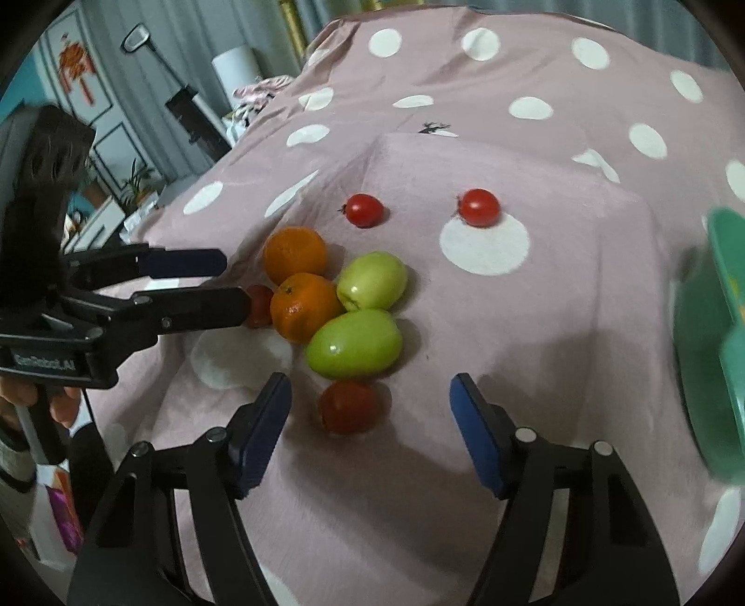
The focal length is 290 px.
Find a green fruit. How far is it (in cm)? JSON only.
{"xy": [363, 341], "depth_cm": 13.7}
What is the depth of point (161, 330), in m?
0.087
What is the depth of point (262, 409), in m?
0.088
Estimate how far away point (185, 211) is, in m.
0.339
